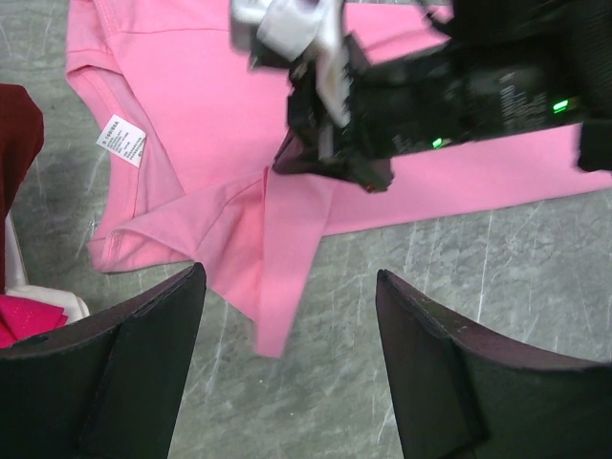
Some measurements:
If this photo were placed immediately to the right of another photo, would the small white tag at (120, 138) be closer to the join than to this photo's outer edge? yes
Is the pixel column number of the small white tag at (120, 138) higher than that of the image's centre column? no
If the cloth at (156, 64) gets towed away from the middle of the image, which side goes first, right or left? left
